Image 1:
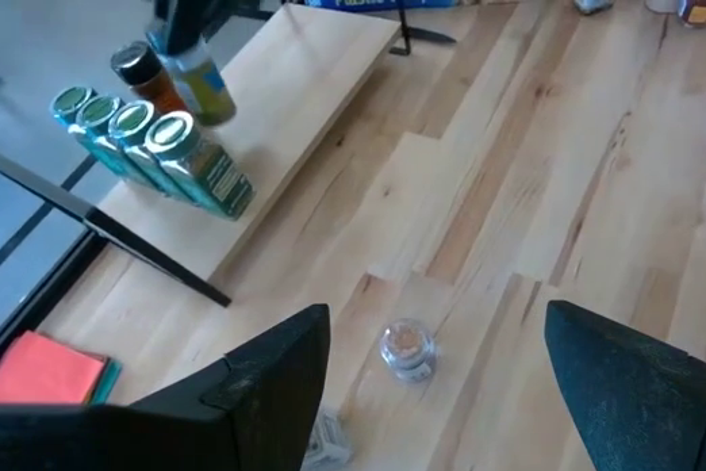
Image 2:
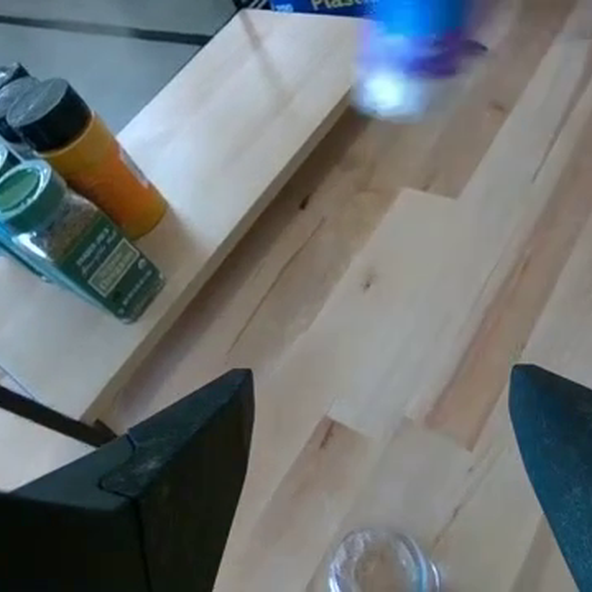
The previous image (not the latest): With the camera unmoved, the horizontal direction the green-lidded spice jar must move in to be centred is right.
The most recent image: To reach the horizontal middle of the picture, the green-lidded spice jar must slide right.
